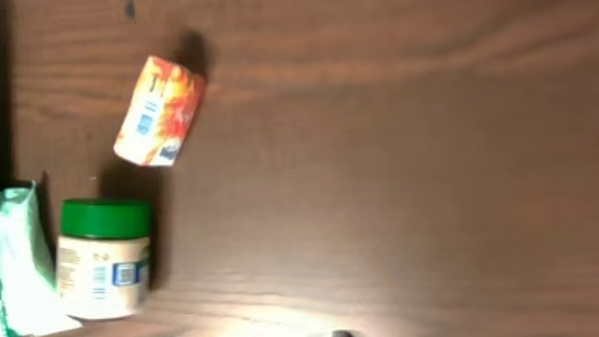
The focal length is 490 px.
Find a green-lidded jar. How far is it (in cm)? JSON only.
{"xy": [104, 224], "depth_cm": 34.4}
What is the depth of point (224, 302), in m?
0.389
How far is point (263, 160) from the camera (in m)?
0.371
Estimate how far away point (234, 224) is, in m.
0.381
